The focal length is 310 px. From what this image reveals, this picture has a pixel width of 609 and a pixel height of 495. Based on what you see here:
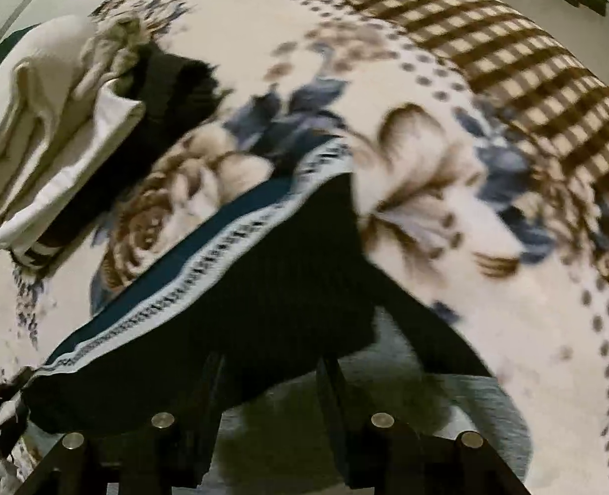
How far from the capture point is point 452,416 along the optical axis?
0.464 feet

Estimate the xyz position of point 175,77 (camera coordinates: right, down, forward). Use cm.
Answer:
(-11.4, -16.4, 23.7)

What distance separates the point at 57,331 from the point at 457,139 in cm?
48.0

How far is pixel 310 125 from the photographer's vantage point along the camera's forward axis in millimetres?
236

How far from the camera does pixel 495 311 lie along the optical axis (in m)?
0.169

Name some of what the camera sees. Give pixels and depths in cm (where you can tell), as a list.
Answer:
- dark knitted garment [273, 269]
- grey cloth [447, 403]: 14.3 cm
- floral blanket [422, 145]: 20.8 cm

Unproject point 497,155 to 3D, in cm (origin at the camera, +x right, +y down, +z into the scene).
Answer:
(14.6, -7.3, 19.0)

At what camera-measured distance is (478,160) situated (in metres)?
0.193

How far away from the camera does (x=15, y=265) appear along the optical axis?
37.3cm

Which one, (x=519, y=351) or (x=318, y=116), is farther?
(x=318, y=116)

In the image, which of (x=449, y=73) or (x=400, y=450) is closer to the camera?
(x=400, y=450)

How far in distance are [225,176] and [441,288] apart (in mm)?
188

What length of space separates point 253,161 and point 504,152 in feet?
0.660

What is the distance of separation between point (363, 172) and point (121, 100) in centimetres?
22.1

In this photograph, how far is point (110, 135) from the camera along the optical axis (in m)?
0.229

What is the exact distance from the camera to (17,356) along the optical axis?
0.323m

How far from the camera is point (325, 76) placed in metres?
0.245

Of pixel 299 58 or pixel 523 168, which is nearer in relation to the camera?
pixel 523 168
